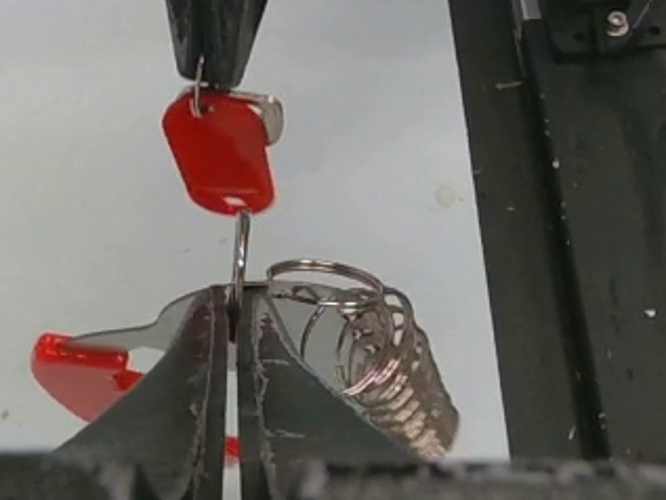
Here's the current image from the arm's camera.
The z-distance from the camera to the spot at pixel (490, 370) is 41 cm.
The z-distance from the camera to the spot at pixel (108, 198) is 46 cm.
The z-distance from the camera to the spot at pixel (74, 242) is 45 cm.
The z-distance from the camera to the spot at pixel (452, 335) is 42 cm.
